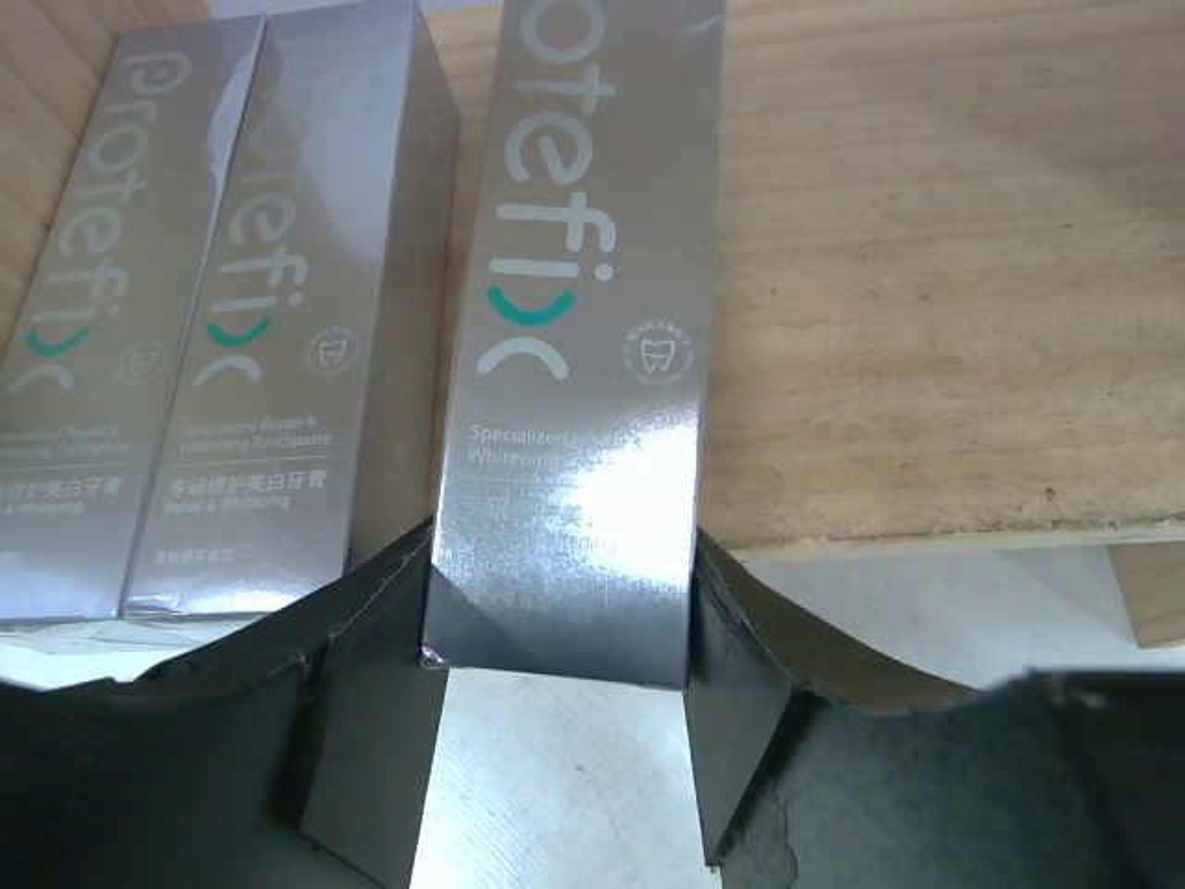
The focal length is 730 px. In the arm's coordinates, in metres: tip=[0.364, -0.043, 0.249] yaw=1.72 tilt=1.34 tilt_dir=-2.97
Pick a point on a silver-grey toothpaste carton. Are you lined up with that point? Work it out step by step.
Silver-grey toothpaste carton: pixel (293, 463)
Where the gripper would land if lowered vertically: (564, 536)
Offset right in the picture: about -0.052 m
Offset up in the picture: about 0.010 m
Picture right, in the arm's axes = (cos(yaw), sin(yaw)) = (cos(1.72), sin(1.72)) = (-0.149, 0.989)
Picture up, in the arm's axes = (-sin(yaw), cos(yaw)) = (-0.989, -0.149)
Move = offset right * picture right + offset up * picture up = -0.052 * (-0.149, 0.989) + 0.010 * (-0.989, -0.149) = (-0.002, -0.053) m
Goal = tip + move = (0.364, -0.043) + (-0.002, -0.053) = (0.362, -0.096) m
Length of the move = sqrt((-0.002)^2 + (-0.053)^2) = 0.053 m
Lined up (within 0.02 m)? 0.053 >= 0.02, so no
